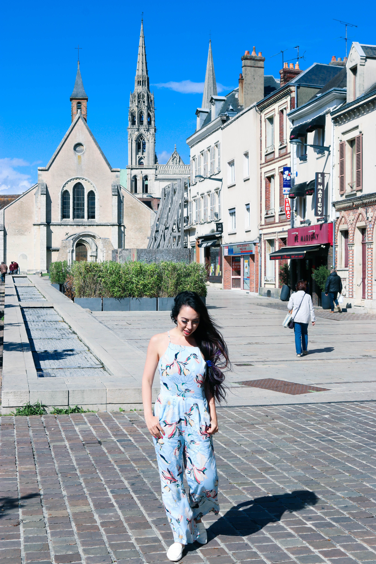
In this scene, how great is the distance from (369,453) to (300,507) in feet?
5.12

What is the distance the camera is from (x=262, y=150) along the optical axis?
3159cm

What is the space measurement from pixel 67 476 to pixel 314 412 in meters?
3.47

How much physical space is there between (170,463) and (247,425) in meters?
3.23

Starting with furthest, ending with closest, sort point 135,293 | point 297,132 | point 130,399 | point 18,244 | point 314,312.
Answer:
point 18,244, point 297,132, point 135,293, point 314,312, point 130,399

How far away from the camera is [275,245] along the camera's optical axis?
1180 inches

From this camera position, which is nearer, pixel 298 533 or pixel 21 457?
pixel 298 533

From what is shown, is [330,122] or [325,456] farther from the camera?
[330,122]

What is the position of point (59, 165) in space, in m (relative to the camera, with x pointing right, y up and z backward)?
(-12.98, 11.80, -57.94)

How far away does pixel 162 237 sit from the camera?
30.2 metres

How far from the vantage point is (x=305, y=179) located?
26.2m

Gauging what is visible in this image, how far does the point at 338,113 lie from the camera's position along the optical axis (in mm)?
22859

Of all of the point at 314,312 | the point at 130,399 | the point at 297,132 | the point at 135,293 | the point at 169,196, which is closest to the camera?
the point at 130,399

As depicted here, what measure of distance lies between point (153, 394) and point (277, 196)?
2405 cm

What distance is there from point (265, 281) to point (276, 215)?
3.78 meters

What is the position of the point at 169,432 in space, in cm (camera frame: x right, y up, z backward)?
(-11, -88, -337)

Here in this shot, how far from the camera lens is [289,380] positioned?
29.0 feet

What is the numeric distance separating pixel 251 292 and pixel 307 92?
1138cm

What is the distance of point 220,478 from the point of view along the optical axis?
4.77 m

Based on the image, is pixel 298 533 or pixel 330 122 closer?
pixel 298 533

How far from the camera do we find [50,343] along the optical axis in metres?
11.6

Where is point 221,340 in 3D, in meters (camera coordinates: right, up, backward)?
(0.21, -0.37, -3.61)

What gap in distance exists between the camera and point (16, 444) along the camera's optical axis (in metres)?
5.56
